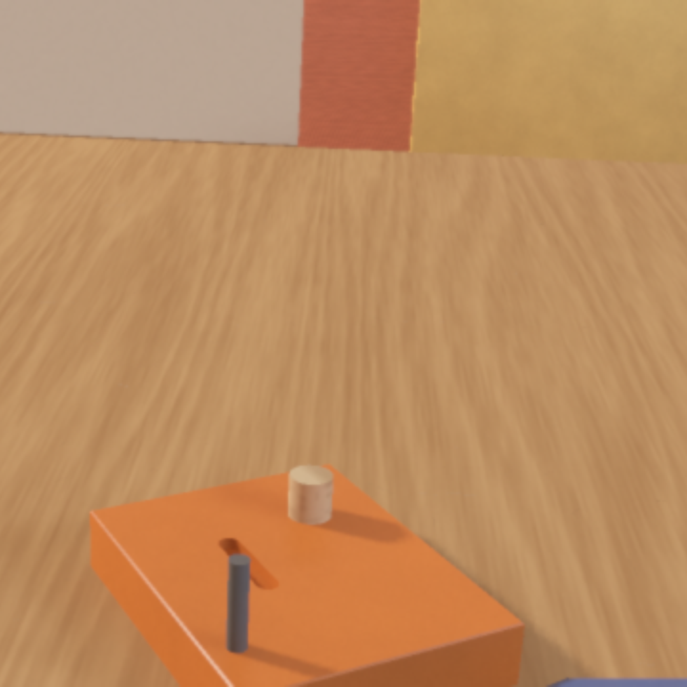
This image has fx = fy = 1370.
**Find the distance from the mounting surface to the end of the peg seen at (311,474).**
Approximately 1.2 cm.

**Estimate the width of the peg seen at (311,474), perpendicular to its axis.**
Approximately 1.2 cm.

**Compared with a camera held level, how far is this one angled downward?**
Approximately 21°.

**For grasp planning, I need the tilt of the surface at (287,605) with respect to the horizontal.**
Approximately 0°.

